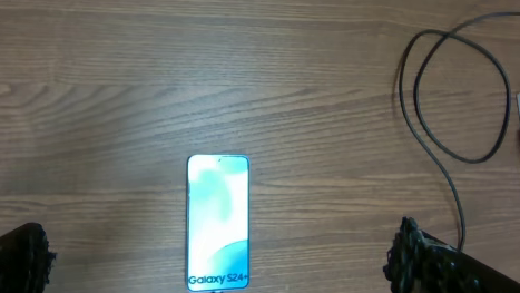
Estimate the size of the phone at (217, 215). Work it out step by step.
Physical size ≈ 15.7 cm
Endpoints: (217, 155), (217, 290)
Apparent size = 290 - 155 = 135 px
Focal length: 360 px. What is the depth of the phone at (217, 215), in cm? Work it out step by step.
Distance from the camera = focal length × physical size / apparent size = 360 × 15.7 / 135 = 41.9 cm
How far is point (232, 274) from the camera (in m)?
0.428
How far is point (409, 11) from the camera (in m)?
0.543
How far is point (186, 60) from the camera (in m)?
0.453
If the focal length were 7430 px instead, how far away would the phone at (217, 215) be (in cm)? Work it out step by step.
Distance from the camera = focal length × physical size / apparent size = 7430 × 15.7 / 135 = 864.1 cm
